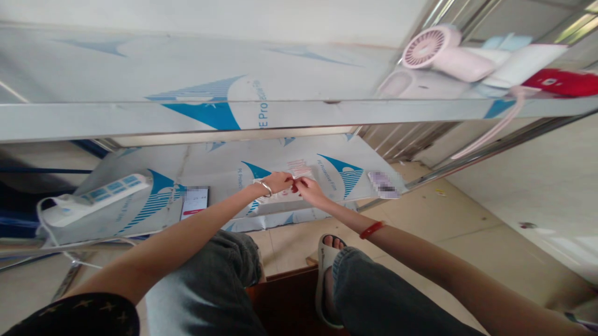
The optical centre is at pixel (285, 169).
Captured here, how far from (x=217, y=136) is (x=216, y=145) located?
0.08 m

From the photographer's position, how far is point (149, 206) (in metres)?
0.47

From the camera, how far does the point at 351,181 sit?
1.962 ft

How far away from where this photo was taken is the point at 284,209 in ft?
1.68

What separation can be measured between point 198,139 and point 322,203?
68.8 cm

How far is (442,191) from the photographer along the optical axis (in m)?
1.18

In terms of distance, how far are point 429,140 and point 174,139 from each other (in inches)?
72.18

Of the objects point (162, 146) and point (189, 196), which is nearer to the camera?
point (189, 196)

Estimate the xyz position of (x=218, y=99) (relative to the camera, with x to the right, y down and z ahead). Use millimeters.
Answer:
(-53, -74, 118)

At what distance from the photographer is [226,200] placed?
26.1 cm

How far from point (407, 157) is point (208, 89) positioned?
1890 mm

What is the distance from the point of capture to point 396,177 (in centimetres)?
61.1

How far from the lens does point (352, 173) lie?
0.63 meters

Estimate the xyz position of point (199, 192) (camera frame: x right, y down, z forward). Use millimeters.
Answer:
(-303, 111, 523)

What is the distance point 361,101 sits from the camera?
0.14 meters

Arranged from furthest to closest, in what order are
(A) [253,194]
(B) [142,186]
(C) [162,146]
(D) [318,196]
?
(C) [162,146], (B) [142,186], (D) [318,196], (A) [253,194]

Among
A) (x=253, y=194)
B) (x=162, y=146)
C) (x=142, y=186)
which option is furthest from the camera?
(x=162, y=146)

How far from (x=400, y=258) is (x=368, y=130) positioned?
0.84 meters

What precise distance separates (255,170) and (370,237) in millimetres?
474

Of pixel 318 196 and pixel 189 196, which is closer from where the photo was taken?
pixel 318 196

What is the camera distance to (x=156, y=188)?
1.713 feet

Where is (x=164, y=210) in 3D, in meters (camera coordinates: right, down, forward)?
(-0.380, 0.175, 0.468)
